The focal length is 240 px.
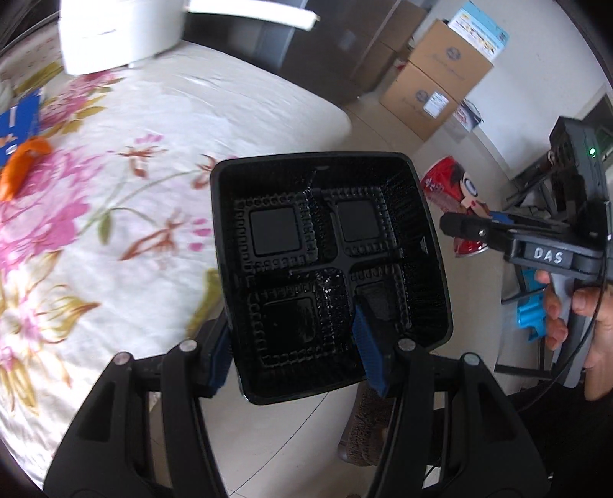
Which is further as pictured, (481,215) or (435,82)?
(435,82)

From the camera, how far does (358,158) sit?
4.63 inches

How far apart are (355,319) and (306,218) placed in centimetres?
6.0

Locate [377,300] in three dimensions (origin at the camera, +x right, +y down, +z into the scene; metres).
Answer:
(0.048, 0.035, 0.130)

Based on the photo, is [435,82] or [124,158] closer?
[124,158]

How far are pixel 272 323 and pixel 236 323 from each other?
0.028m

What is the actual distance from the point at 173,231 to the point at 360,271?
12.2cm

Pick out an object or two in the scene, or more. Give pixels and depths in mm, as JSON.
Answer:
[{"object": "table", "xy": [238, 103], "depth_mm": 220}]

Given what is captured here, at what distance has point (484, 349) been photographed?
632mm

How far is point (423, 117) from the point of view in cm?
93.1

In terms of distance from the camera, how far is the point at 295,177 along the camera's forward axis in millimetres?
123

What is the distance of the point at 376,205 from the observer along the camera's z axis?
142mm

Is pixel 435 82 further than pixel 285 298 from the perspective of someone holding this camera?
Yes

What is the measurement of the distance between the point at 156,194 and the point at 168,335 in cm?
9.9

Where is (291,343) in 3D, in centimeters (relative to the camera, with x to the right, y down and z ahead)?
(-0.2, 5.4, 11.7)

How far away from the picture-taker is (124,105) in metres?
0.173

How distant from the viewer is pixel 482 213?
5.58 inches

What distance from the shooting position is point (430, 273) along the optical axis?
0.381 ft
